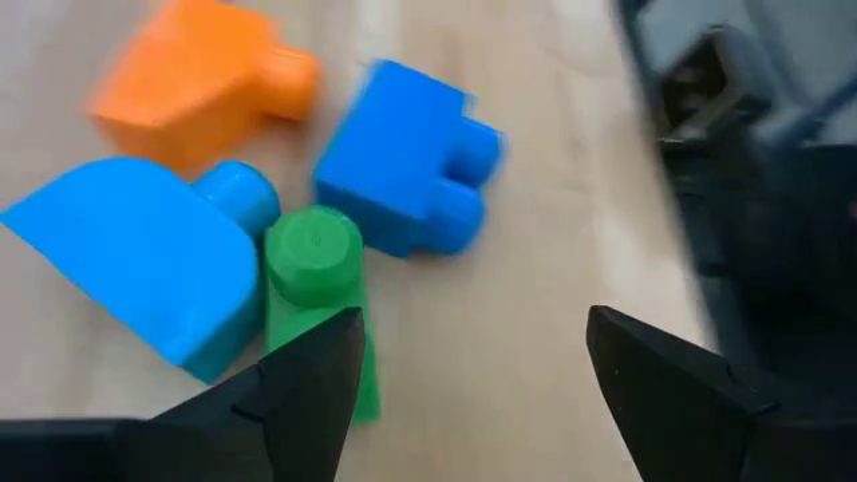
To land the fingertips on the green brick near (315, 261), translate the gripper 1.5 in to the left, 0.6 in up and 0.1 in forward.
